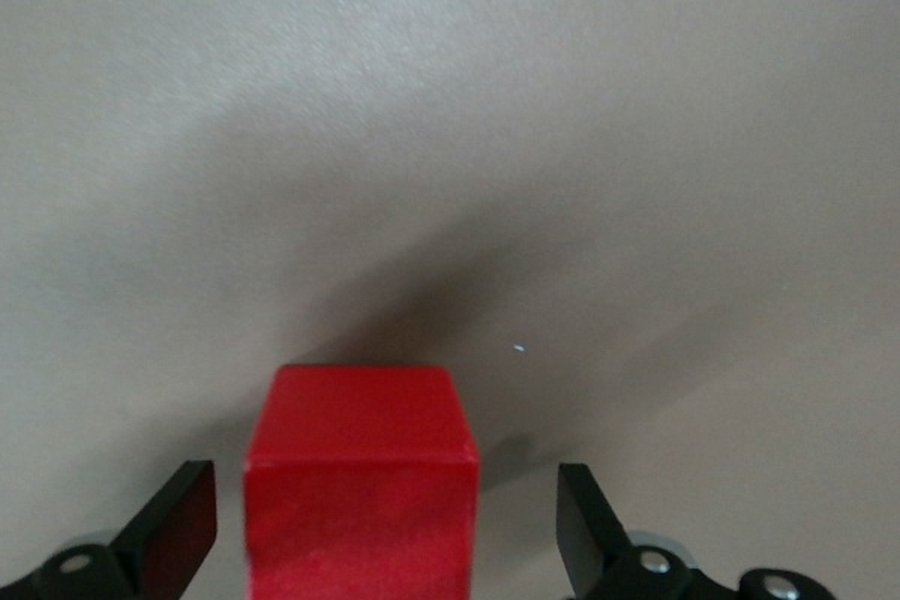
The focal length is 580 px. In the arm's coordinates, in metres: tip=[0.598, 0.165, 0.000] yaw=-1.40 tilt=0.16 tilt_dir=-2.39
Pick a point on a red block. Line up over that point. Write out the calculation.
Red block: at (362, 468)
Going straight down, the gripper lands at: (388, 476)
Offset right in the picture: about -0.005 m
Offset up in the picture: about 0.025 m
Picture right, in the arm's axes = (cos(yaw), sin(yaw)) = (cos(-1.40), sin(-1.40)) = (0.170, -0.985)
Picture up, in the arm's axes = (-sin(yaw), cos(yaw)) = (0.985, 0.170)
Move = offset right * picture right + offset up * picture up = -0.005 * (0.170, -0.985) + 0.025 * (0.985, 0.170) = (0.024, 0.009) m
Goal = tip + move = (0.598, 0.165) + (0.024, 0.009) = (0.622, 0.174) m
Distance to move = sqrt(0.024^2 + 0.009^2) = 0.026 m
Lined up already (within 0.02 m)? 0.026 >= 0.02, so no
